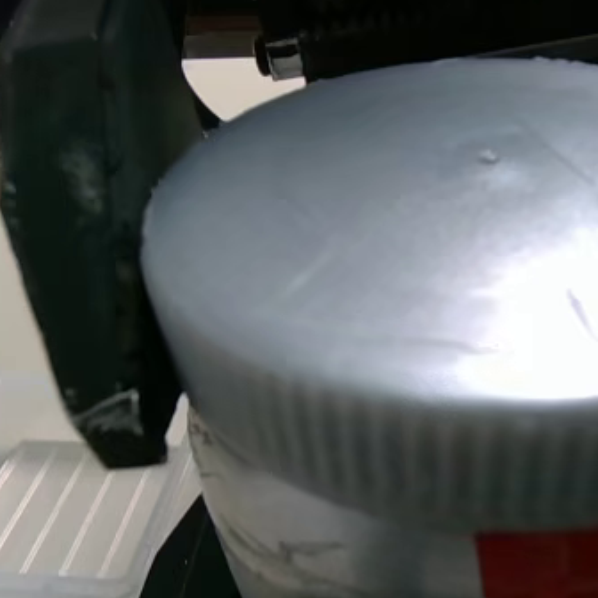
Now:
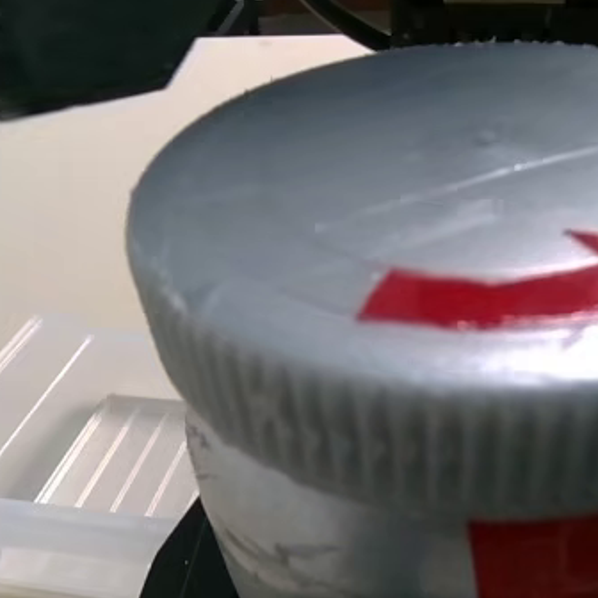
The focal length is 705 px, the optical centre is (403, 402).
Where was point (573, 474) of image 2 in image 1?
on the gripper
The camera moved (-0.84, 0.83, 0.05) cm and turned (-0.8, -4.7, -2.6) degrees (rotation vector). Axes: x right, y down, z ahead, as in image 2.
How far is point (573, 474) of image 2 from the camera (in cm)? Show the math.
In image 1: it moves with the camera, so can't triangulate
Depth ≈ 5.2 cm
